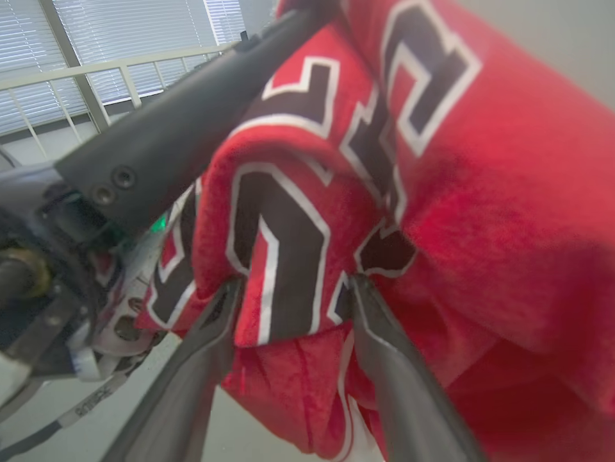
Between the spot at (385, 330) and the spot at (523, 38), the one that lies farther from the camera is the spot at (523, 38).
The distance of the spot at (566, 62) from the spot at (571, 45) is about 2.4cm.
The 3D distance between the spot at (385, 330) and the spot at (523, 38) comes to 65.8cm.
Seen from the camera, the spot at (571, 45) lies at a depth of 50.0cm.
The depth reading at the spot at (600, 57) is 48.2cm.
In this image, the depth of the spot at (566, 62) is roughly 51.3cm.
